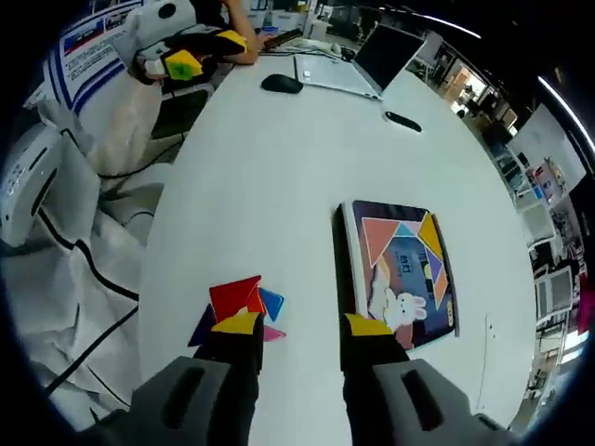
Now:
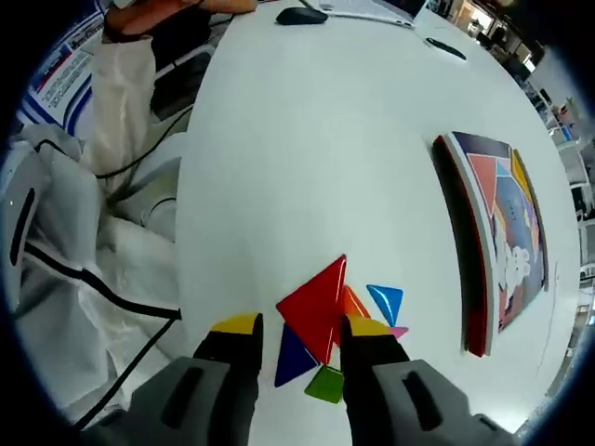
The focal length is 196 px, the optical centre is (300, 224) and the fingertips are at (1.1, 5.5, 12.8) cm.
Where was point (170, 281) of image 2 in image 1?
[136, 271]
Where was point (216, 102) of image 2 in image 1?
[198, 146]
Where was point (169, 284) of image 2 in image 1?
[134, 273]
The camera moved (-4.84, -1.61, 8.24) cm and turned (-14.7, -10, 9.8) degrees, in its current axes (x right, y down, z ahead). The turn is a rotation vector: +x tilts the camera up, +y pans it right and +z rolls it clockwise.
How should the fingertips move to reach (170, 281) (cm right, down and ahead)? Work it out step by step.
In image 1: (136, 271)
Lens distortion: too large to triangulate
Depth: about 14.5 cm
Right of the camera: about -11.9 cm
Down from the camera: about 5.2 cm
From the fingertips = (right, down, depth) - fingertips = (-11.9, 5.2, 14.5) - (1.1, 5.5, 12.8) = (-13.0, -0.3, 1.7) cm
Would closing now pinch that exact spot? no
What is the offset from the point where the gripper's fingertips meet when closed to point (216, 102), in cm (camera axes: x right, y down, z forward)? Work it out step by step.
In image 1: (198, 146)
Lens distortion: too large to triangulate
Depth: about 17.2 cm
Right of the camera: about -9.4 cm
Down from the camera: about -13.5 cm
From the fingertips = (right, down, depth) - fingertips = (-9.4, -13.5, 17.2) - (1.1, 5.5, 12.8) = (-10.5, -19.0, 4.4) cm
Would closing now pinch that exact spot? no
